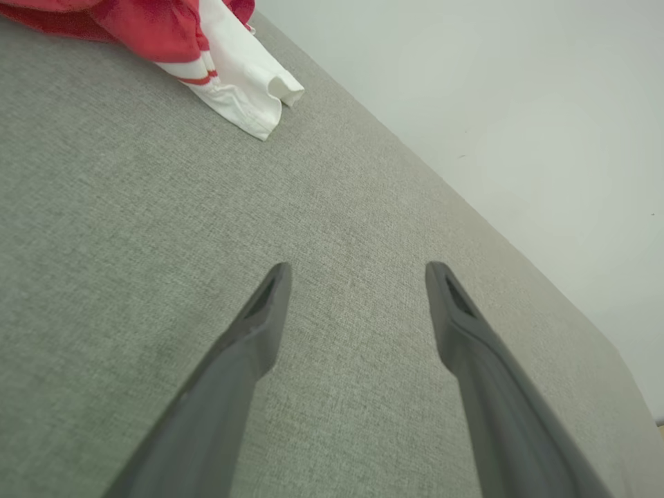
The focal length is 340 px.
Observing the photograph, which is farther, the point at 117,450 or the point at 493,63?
the point at 493,63

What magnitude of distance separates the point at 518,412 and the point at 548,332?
13.99 inches

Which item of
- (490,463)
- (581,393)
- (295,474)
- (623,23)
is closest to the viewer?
(490,463)

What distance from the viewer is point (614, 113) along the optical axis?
0.552m

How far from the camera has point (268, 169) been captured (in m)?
0.205

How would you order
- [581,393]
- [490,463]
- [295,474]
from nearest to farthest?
1. [490,463]
2. [295,474]
3. [581,393]

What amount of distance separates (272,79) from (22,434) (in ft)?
0.610

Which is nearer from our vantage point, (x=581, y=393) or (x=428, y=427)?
(x=428, y=427)

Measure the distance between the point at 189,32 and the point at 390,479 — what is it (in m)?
0.232

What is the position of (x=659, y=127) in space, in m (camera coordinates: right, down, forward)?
(0.581, -0.218, 0.546)

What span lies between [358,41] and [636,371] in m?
1.150

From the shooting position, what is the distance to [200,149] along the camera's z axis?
0.602 ft

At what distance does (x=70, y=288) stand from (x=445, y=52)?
0.622 metres

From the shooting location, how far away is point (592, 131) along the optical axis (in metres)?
0.576

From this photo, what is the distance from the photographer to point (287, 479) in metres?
0.129

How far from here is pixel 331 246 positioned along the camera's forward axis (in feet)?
0.660

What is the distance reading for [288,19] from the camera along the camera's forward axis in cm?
57.5

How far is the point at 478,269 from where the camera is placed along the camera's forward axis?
0.311 m

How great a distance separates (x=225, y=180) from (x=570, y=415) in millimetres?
339

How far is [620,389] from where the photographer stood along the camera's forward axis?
16.07 inches

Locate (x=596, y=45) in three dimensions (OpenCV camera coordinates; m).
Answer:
(0.423, -0.327, 0.506)

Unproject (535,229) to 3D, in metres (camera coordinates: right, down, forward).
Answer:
(0.446, -0.044, 0.707)

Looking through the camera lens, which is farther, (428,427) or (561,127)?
(561,127)
